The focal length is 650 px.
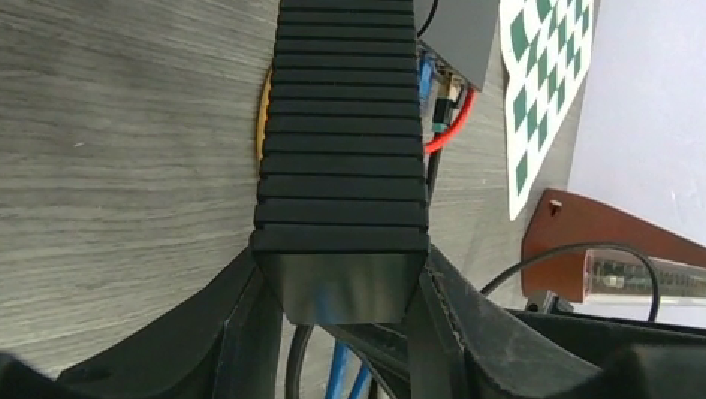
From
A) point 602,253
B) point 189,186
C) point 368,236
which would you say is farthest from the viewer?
point 602,253

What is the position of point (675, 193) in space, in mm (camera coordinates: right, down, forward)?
(414, -8, 827)

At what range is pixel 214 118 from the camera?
0.239m

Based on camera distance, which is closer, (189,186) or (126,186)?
(126,186)

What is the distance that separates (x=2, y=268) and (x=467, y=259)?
405 mm

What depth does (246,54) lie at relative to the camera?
0.809 ft

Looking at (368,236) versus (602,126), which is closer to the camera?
(368,236)

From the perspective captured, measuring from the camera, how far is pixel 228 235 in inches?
10.19

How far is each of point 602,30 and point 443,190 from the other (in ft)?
1.756

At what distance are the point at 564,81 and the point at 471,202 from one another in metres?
0.291

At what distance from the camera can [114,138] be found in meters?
0.200

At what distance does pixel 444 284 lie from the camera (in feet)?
0.360

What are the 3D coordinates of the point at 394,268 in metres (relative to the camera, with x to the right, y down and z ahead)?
(0.007, 0.012, 0.111)

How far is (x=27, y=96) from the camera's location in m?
0.172

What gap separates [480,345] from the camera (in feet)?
0.274

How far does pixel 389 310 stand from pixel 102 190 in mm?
114

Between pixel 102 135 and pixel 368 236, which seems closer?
pixel 368 236

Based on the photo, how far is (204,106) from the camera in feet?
0.762

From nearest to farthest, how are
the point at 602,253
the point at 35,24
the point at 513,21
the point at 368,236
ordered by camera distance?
the point at 368,236 → the point at 35,24 → the point at 513,21 → the point at 602,253

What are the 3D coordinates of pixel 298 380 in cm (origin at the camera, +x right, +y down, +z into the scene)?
(-2.7, 8.8, 31.8)

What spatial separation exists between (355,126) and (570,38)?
2.206 feet

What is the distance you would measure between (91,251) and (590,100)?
0.797m

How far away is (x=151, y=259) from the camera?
224mm
